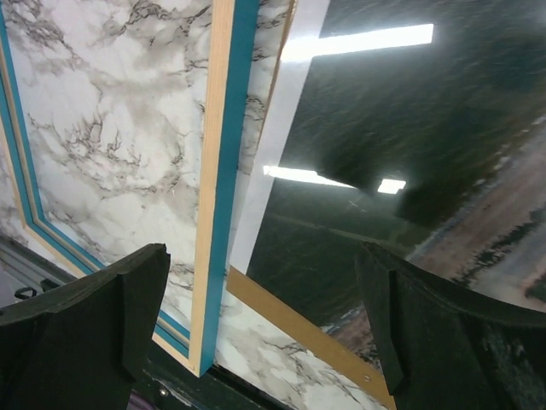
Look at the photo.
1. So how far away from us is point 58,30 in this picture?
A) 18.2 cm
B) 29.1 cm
B) 29.1 cm
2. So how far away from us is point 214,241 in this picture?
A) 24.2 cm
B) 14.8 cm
A) 24.2 cm
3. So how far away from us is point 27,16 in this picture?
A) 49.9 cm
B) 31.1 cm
B) 31.1 cm
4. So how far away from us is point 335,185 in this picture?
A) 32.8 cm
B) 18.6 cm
B) 18.6 cm
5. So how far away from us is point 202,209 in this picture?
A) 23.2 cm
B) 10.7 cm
A) 23.2 cm
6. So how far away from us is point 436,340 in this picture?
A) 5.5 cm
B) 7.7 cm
B) 7.7 cm
